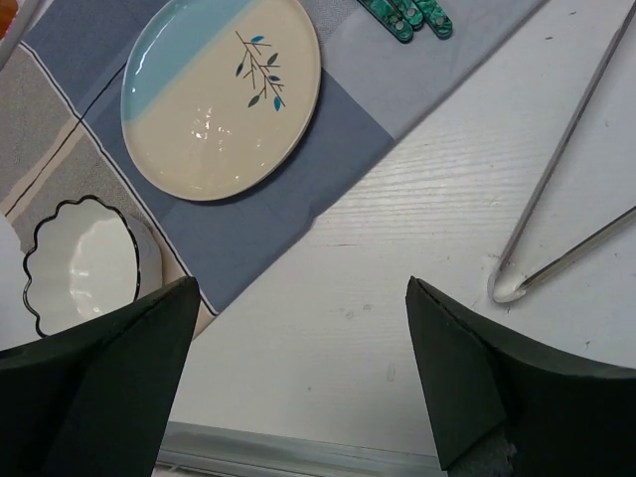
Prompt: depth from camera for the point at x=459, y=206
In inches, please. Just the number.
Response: 11

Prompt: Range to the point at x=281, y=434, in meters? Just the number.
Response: 0.32

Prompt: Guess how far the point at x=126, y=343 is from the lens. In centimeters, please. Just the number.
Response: 10

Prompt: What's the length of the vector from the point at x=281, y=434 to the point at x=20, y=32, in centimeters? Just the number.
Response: 54

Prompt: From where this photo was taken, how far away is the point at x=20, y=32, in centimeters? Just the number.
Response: 46

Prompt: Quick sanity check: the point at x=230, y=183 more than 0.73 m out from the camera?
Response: no

